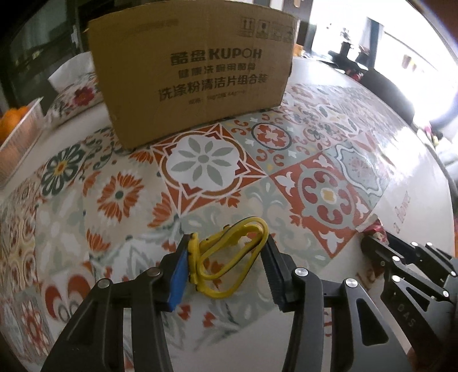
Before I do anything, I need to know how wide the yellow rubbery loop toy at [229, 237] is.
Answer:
Approx. 4.4 cm
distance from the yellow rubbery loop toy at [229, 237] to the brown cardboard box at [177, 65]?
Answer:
Approx. 15.0 cm
